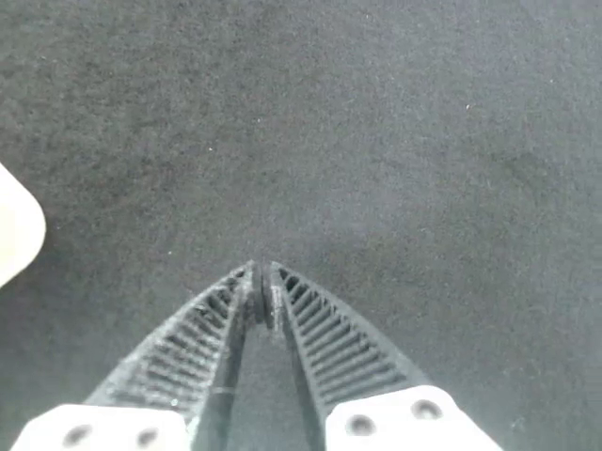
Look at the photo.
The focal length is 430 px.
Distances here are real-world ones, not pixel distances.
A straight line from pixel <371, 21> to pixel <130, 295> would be 15.7 centimeters long.
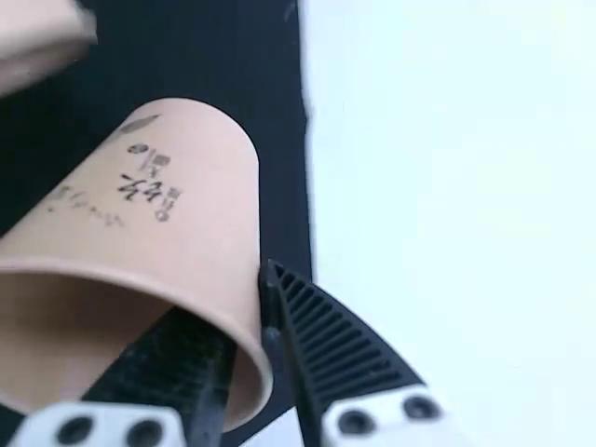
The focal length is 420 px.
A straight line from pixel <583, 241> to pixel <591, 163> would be 7.4 centimeters long.
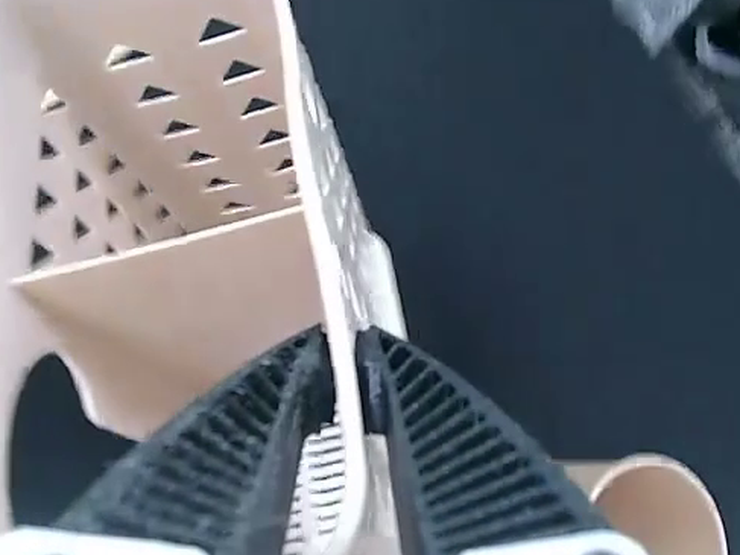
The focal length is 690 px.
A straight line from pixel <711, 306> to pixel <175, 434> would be 39.4 centimeters long.
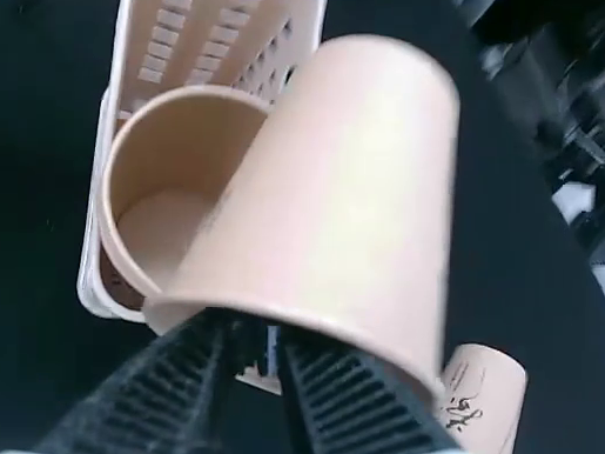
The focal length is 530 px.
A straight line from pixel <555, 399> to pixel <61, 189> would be 42.6 centimeters long.
